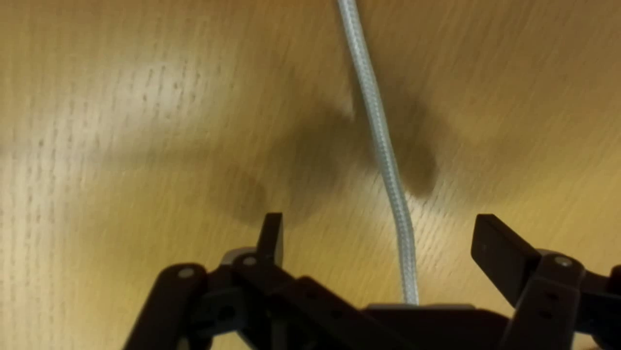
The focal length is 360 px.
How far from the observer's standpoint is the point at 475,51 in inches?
6.14

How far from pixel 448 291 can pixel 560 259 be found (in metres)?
0.10

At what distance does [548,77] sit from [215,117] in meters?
0.15

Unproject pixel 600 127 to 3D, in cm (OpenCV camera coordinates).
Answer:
(14.7, -2.5, 18.1)

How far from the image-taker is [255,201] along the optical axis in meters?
0.17

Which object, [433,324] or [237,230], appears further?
[237,230]

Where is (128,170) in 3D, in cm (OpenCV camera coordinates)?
(-7.8, -0.3, 15.2)

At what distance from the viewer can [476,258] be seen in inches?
6.18

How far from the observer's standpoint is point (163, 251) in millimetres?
169

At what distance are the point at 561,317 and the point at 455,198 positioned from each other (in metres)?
0.10

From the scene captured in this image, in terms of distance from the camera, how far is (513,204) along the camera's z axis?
0.627 feet

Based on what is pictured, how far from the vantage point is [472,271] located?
205 millimetres

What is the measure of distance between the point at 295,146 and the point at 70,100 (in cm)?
9.1

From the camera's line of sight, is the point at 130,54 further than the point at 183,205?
No

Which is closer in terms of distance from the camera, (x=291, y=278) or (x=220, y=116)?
(x=291, y=278)

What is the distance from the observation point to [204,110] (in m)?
0.15

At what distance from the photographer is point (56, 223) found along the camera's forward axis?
15.6 cm

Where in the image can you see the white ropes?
[381,131]
